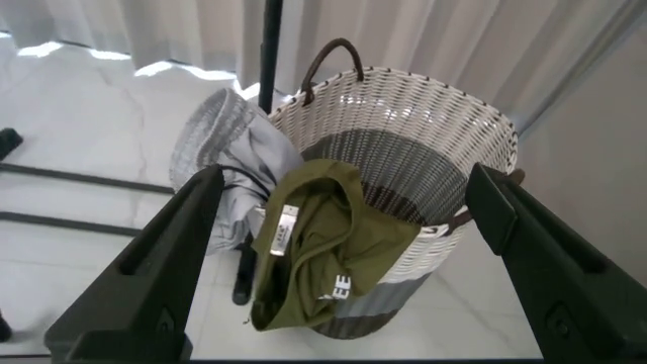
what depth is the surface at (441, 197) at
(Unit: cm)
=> 74.8 centimeters
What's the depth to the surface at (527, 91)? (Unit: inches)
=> 49.8 inches
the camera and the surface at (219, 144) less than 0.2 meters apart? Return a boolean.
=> false
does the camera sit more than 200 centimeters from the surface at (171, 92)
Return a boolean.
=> false
